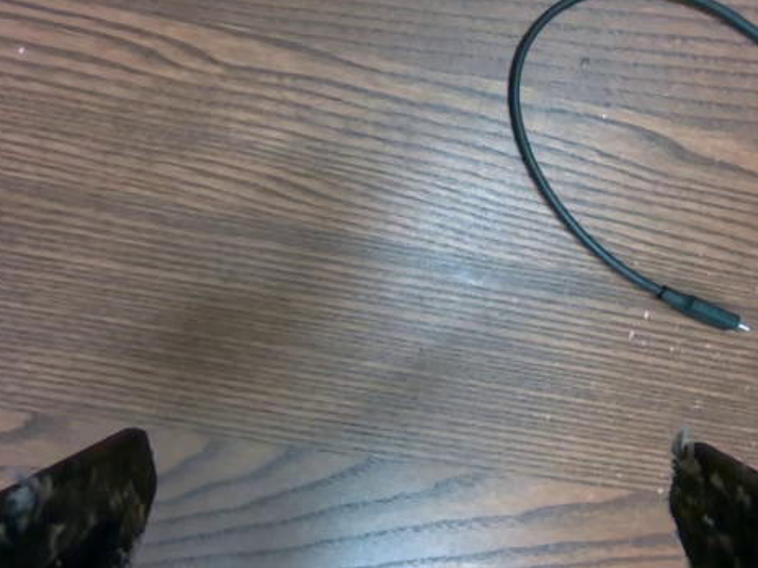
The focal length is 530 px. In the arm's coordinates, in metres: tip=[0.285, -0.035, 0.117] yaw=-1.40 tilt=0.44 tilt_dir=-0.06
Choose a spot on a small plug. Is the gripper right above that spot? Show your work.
Small plug: at (693, 307)
Spot straight below the gripper: (386, 350)
Offset right in the image: about 0.131 m
Offset up in the image: about 0.019 m
Image right, in the arm's axes = (cos(yaw), sin(yaw)) = (cos(-1.40), sin(-1.40)) = (0.170, -0.985)
Image up, in the arm's axes = (-sin(yaw), cos(yaw)) = (0.985, 0.170)
Move = offset right * image right + offset up * image up = 0.131 * (0.170, -0.985) + 0.019 * (0.985, 0.170) = (0.041, -0.126) m
Goal = tip + move = (0.285, -0.035) + (0.041, -0.126) = (0.326, -0.161) m
Distance to move = sqrt(0.041^2 + (-0.126)^2) = 0.133 m
Lined up (within 0.02 m)? 0.133 >= 0.02, so no
